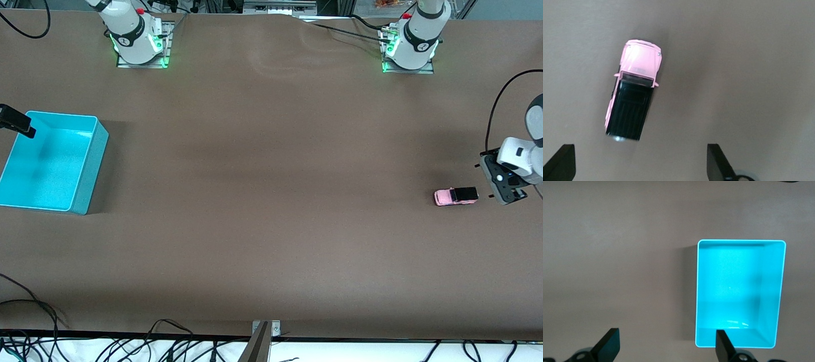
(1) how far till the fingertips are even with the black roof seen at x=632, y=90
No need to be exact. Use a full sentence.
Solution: The gripper's remaining advance to be level with the black roof seen at x=632, y=90 is 11 centimeters.
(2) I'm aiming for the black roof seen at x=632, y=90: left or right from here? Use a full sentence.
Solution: The black roof seen at x=632, y=90 is positioned to the gripper's left.
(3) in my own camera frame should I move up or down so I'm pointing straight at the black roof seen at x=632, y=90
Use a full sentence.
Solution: For the fingers to point right at the black roof seen at x=632, y=90, the wrist-cam view says move up.
